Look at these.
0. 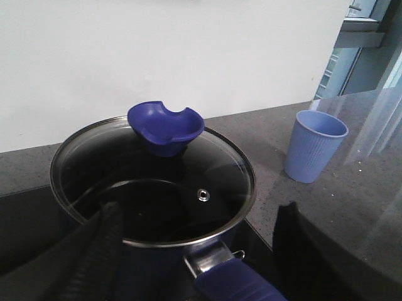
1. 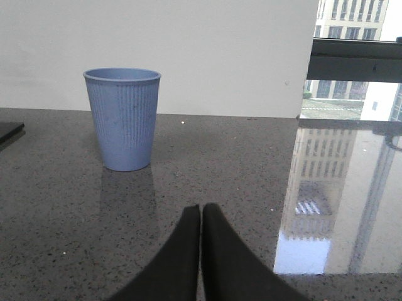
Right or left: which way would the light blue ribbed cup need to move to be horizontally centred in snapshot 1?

right

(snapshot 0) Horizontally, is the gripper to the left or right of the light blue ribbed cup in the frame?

left

